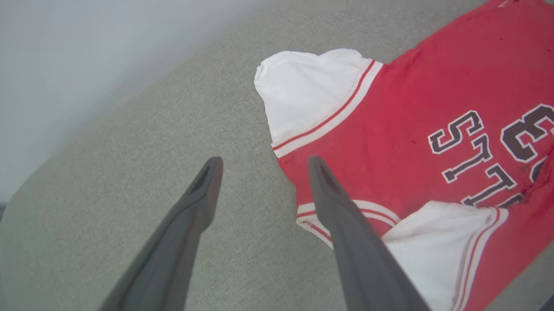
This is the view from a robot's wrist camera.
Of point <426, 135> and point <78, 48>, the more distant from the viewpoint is point <78, 48>.
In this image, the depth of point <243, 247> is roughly 23.2 centimeters.
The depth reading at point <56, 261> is 26.6 centimeters.
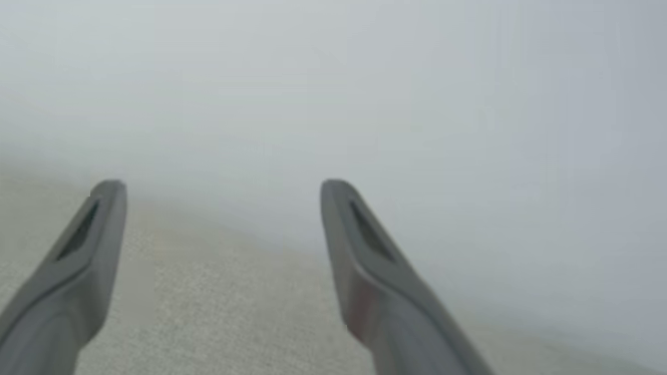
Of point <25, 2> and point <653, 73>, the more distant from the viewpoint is point <25, 2>.
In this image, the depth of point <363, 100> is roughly 54.3 centimeters.
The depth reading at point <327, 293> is 41.2 centimeters.
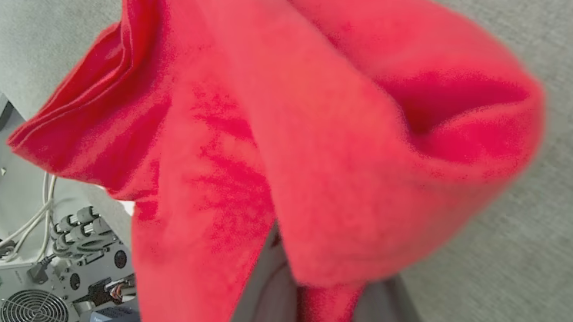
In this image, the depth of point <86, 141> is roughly 20.6 centimeters.
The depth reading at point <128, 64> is 20.3 centimeters.
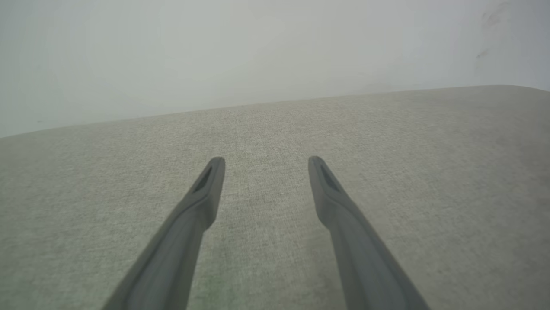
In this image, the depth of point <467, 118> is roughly 25.4 centimeters.
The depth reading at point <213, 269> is 11.5 centimeters.
